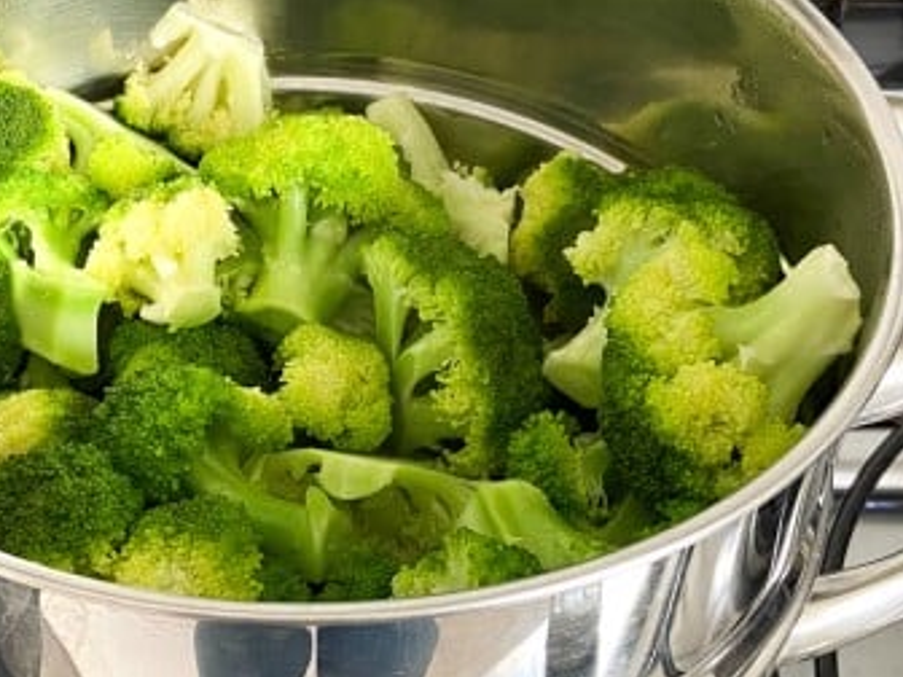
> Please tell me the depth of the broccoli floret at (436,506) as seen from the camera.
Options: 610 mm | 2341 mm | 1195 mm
610 mm
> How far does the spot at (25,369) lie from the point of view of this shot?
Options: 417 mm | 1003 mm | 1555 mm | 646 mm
646 mm
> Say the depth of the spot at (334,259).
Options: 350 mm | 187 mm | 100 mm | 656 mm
656 mm
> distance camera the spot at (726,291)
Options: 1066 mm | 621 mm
621 mm
